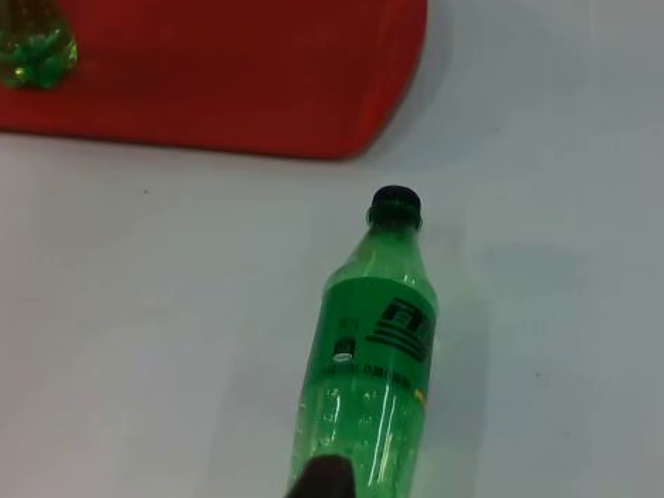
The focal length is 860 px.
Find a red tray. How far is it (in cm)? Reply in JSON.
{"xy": [254, 43], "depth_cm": 65.0}
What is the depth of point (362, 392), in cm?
38.6
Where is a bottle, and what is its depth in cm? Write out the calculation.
Pixel: (361, 415)
Endpoints: (303, 381), (426, 394)
Span in the image = √((426 − 303)² + (394 − 381)²) = 124 px
True span ≈ 5.8 cm
Distance = focal length × true span ÷ span in the image = 860 × 5.8 ÷ 124 = 40.2 cm
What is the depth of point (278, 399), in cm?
45.2
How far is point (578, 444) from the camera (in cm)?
43.3
